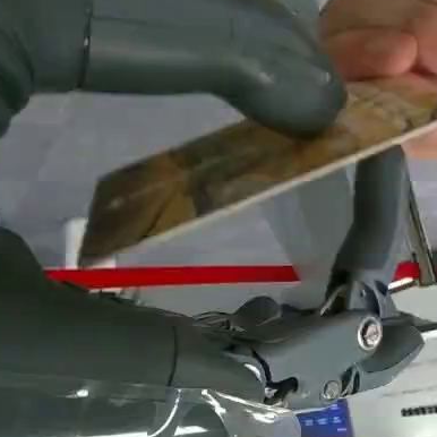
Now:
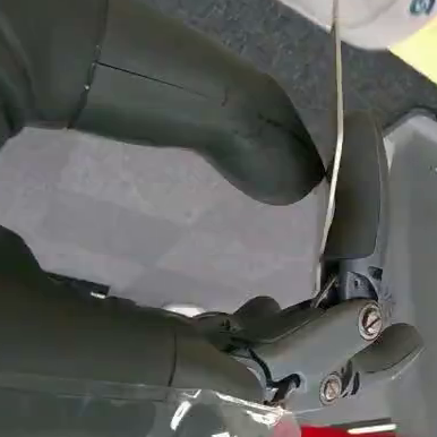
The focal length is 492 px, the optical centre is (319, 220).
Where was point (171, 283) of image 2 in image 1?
[63, 196]
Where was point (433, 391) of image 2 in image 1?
[315, 216]
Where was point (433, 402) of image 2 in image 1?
[317, 225]
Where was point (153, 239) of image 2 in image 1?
[25, 148]
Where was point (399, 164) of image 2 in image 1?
hidden
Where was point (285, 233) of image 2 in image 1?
[166, 117]
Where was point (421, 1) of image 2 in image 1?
out of view
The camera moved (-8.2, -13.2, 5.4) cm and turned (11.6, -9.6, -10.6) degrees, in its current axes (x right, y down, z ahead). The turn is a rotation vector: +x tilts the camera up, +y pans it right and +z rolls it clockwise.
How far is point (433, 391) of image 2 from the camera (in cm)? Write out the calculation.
Match in image 1: (315, 216)
Lens distortion: small
With the camera's turn undone = (315, 216) rotated by (-11.6, 9.6, 10.6) degrees = (390, 324)
Disparity in y = 324 − 391 = -67 px
Pixels from centre = 324 − 220 = 104 px
Depth = (focal length × move down − pixels from centre × move ahead) ÷ disparity = (492 × (-13.2) − 104 × 5.4) ÷ (-67) = (-6494.4 − 561.6) ÷ (-67) = -7056 ÷ (-67) = 105.3 cm
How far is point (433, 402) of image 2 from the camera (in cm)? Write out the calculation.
Match in image 1: (317, 225)
Lens distortion: small
With the camera's turn undone = (317, 225) rotated by (-11.6, 9.6, 10.6) degrees = (390, 334)
Disparity in y = 334 − 402 = -68 px
Pixels from centre = 334 − 220 = 114 px
Depth = (focal length × move down − pixels from centre × move ahead) ÷ disparity = (492 × (-13.2) − 114 × 5.4) ÷ (-68) = (-6494.4 − 615.6) ÷ (-68) = -7110 ÷ (-68) = 104.6 cm
